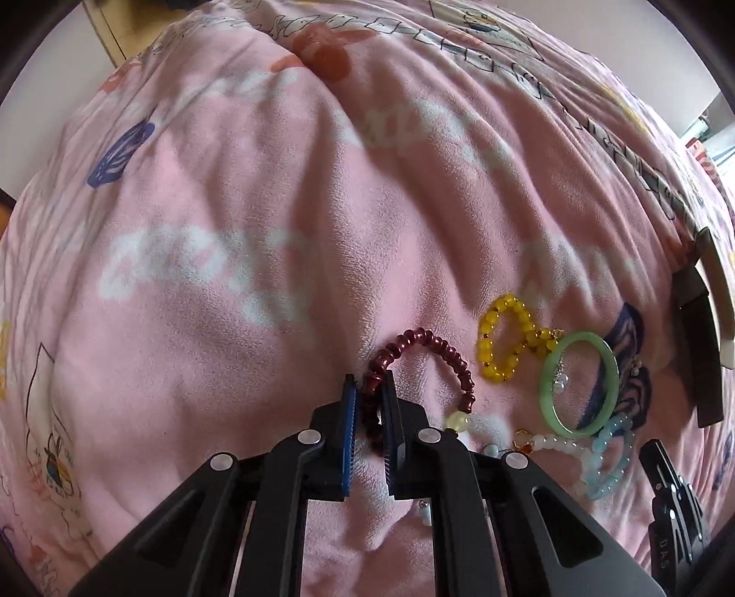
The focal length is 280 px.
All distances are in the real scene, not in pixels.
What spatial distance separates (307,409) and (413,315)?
0.238 ft

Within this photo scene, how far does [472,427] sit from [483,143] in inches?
7.44

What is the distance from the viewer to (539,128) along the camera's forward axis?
175mm

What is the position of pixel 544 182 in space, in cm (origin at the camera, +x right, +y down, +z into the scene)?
(14.0, -10.5, 17.1)

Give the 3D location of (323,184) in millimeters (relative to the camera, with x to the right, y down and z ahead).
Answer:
(-26, -80, 158)

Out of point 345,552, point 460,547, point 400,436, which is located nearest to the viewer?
point 460,547

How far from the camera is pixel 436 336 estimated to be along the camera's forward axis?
13.9 centimetres

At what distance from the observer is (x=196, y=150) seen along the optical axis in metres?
0.161

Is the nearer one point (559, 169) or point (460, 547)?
point (460, 547)

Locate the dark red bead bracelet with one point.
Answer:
[441,354]

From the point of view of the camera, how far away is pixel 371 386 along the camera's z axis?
4.80 inches

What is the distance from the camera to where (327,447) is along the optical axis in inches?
3.04

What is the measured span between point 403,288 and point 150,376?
15.7 cm

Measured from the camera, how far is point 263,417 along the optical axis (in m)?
0.132

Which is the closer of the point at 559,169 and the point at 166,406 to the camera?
the point at 166,406

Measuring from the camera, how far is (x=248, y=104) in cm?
17.2

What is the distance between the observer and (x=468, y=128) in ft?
0.541

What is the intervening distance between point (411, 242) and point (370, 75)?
166 mm
